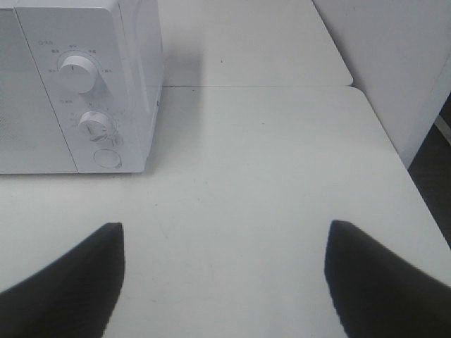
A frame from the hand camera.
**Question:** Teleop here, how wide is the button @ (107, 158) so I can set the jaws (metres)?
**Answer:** About 0.036 m.

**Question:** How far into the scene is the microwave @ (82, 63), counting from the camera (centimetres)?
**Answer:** About 37.6 cm.

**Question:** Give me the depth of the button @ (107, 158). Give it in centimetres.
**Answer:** About 48.8 cm.

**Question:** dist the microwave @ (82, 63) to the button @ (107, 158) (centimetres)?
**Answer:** Estimated: 15.3 cm.

